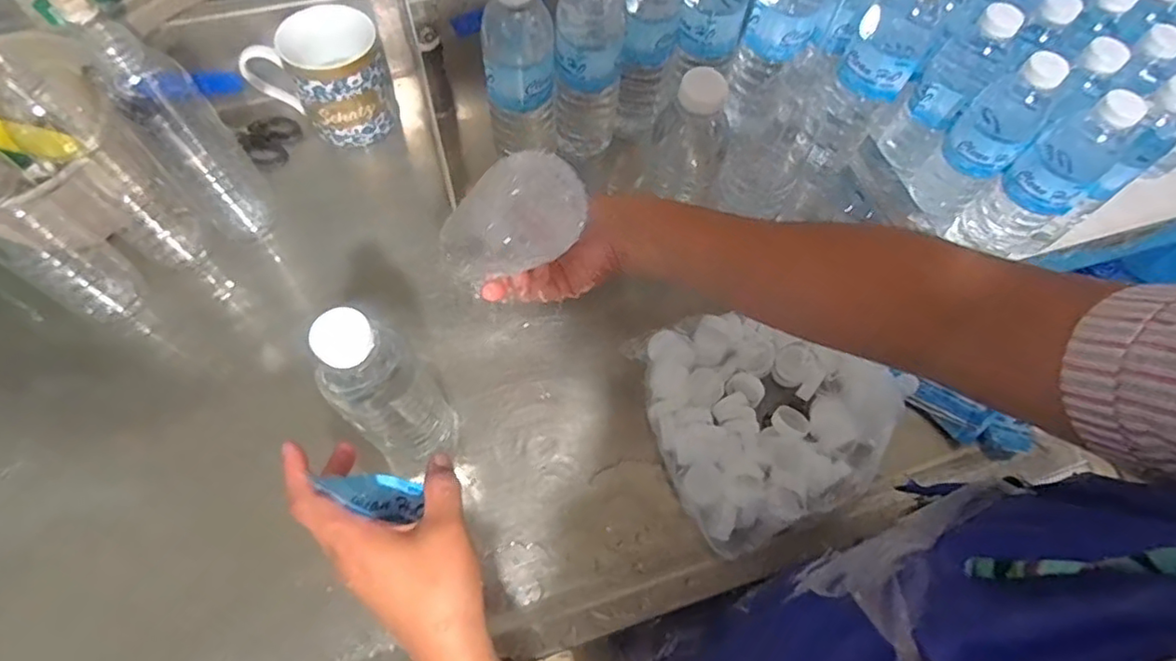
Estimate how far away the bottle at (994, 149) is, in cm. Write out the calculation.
Opposite edges: (1063, 57), (918, 209)
True span ≈ 19.6 cm
Span in pixels = √((1063 - 918)² + (209 - 57)²) = 210 px
Focal length ≈ 610 px
Depth = focal length · true span / span in pixels = 610 · 19.6 / 210 = 56.9 cm
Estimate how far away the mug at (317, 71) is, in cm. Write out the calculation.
Opposite edges: (241, 75), (391, 76)
True span ≈ 14.8 cm
Span in pixels = √((391 - 241)² + (76 - 75)²) = 150 px
Depth = focal length · true span / span in pixels = 610 · 14.8 / 150 = 60.2 cm
